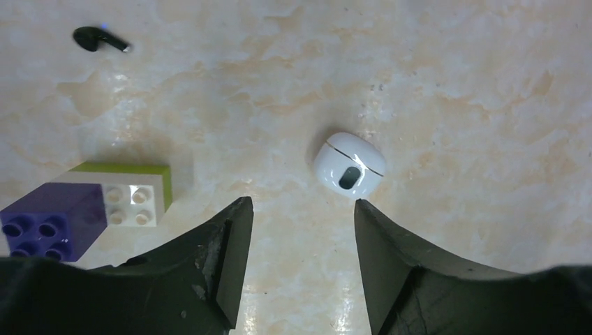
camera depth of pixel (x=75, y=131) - 0.217m.
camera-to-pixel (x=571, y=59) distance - 0.241m.
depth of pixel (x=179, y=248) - 0.085m.
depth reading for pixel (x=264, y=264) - 0.270m.
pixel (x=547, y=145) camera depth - 0.264m.
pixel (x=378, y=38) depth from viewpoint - 0.220m.
